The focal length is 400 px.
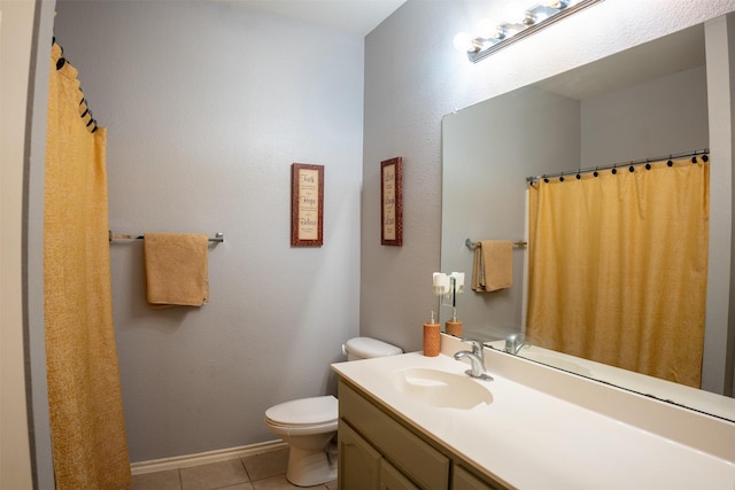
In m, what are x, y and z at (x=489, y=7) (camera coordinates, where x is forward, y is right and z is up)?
(1.72, 0.52, 1.01)

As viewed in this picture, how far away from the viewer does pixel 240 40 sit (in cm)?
241

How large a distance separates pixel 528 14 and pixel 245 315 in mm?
2089

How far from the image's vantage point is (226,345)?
2.42 metres

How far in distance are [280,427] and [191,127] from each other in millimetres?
1720

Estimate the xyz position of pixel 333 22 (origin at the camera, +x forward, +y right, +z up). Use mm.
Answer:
(2537, -213, 1401)

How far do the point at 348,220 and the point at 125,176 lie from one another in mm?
1313

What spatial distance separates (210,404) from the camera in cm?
238

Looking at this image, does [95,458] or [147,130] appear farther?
[147,130]

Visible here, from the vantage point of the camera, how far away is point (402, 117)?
7.56 feet

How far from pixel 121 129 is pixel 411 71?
1.60m

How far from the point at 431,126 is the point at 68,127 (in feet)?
5.06

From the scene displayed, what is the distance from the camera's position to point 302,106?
8.42 ft

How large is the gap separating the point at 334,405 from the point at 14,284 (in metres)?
1.88

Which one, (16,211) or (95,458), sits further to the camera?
(95,458)

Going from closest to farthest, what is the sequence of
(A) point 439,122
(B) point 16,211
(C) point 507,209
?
(B) point 16,211, (C) point 507,209, (A) point 439,122

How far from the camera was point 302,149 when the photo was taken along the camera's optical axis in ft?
8.44

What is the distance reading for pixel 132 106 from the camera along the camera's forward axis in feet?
7.18

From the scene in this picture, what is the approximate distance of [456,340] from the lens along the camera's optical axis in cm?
186

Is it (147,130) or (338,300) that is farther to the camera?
(338,300)

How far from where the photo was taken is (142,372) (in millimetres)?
2229

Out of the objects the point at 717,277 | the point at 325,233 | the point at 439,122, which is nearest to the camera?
the point at 717,277

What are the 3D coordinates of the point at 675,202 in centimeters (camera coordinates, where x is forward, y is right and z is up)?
(113, 86, 12)
